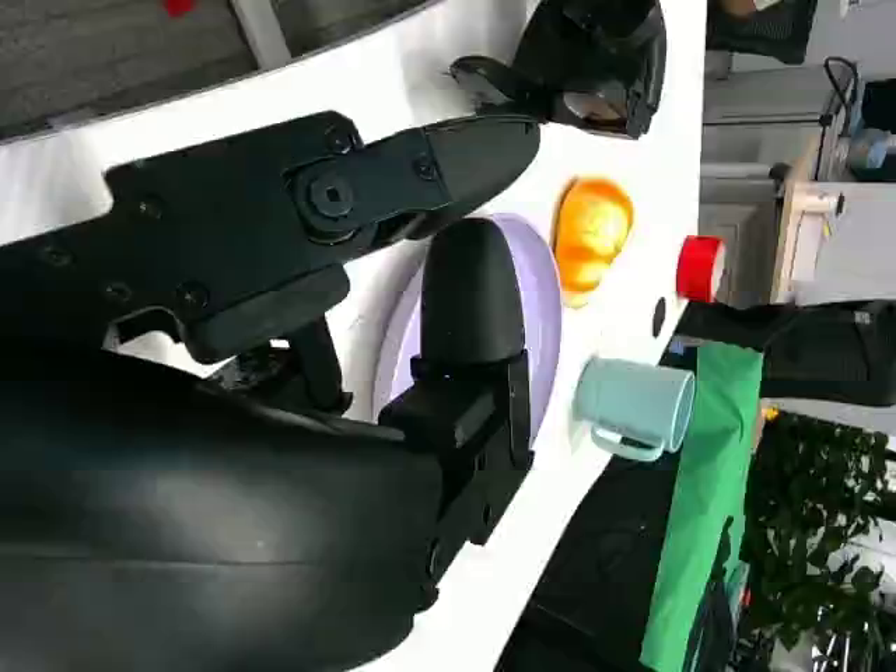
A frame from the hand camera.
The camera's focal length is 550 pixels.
(1) I need the actual distance from the mug at pixel (637, 408) to the plate at pixel (545, 328), not the on-screen one. Answer in cm. Leave out the unit.
Solution: 16.5
(2) What's the minimum gripper opening that fits around the mug (cm)? Leave out the unit.
Solution: 11.2
(3) Quick one: depth of the plate (cm)? Leave out the unit.
Solution: 40.6
